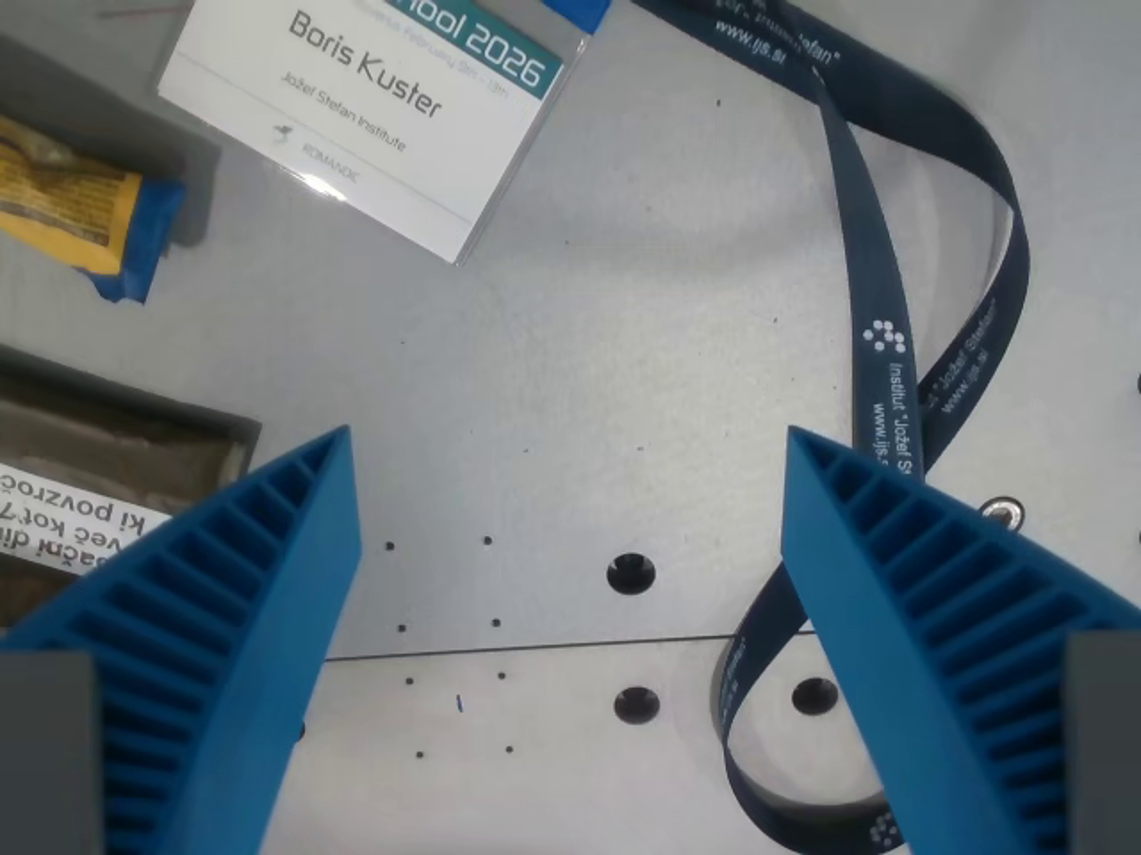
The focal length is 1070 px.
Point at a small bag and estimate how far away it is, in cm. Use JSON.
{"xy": [113, 218], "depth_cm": 31.6}
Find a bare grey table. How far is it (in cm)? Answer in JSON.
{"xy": [624, 339], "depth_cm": 36.2}
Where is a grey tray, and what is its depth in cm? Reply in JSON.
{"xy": [123, 455], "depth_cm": 36.9}
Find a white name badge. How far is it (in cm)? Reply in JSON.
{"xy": [382, 98], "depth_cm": 32.9}
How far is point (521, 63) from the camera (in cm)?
32.5
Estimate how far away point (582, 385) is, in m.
0.369
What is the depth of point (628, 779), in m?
0.440
